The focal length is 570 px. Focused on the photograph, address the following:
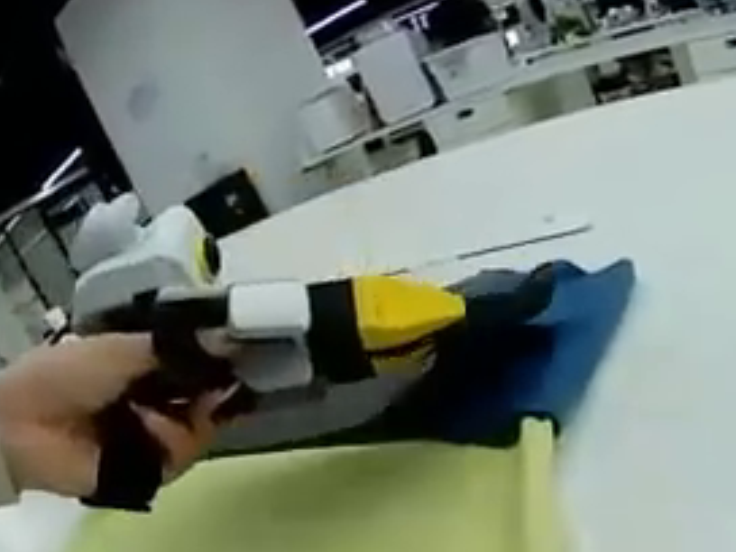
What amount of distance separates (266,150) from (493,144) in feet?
7.322

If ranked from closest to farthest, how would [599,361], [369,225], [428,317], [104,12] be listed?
1. [428,317]
2. [599,361]
3. [369,225]
4. [104,12]

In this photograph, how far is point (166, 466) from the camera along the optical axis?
0.759 ft

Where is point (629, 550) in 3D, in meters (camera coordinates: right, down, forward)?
(0.085, 0.088, 0.156)

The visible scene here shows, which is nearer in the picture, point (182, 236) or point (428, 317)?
point (428, 317)

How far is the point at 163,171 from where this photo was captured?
3.183 meters

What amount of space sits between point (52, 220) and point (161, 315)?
5880 mm

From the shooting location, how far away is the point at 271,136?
3.054m

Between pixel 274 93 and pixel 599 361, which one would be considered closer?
pixel 599 361

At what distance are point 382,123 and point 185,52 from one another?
3.912ft

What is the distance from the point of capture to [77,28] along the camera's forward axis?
3.013 m

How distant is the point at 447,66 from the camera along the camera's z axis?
2336 millimetres

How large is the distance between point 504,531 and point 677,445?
75 millimetres

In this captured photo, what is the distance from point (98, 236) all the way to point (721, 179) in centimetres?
44.4

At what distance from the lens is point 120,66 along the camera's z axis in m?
3.013

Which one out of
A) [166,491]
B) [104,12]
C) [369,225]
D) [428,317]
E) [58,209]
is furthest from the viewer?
[58,209]

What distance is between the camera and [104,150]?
3.426 m

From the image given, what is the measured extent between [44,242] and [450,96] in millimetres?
4781

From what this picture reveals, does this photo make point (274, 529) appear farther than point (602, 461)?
Yes

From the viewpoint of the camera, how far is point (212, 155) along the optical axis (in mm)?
3016

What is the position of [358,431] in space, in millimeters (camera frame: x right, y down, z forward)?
(-5, 83, 297)

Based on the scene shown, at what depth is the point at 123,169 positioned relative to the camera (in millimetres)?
3382

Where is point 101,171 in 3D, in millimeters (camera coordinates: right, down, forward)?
(-1784, -745, 3500)
